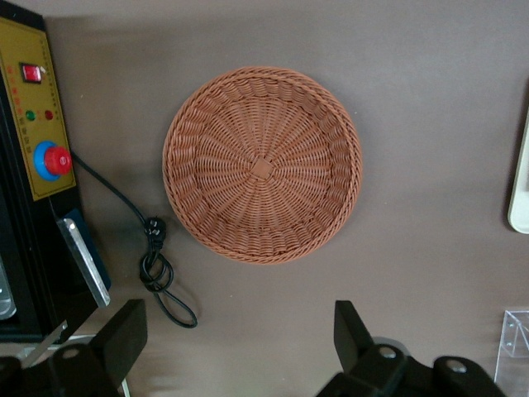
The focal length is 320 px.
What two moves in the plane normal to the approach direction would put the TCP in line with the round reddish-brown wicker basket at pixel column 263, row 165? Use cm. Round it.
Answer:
1 centimetre to the right; 5 centimetres up
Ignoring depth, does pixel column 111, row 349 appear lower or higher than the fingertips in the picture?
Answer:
Lower
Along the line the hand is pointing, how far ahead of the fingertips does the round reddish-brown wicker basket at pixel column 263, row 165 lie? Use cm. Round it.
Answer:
Approximately 35 centimetres
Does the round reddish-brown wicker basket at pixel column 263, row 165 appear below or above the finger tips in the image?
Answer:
Above
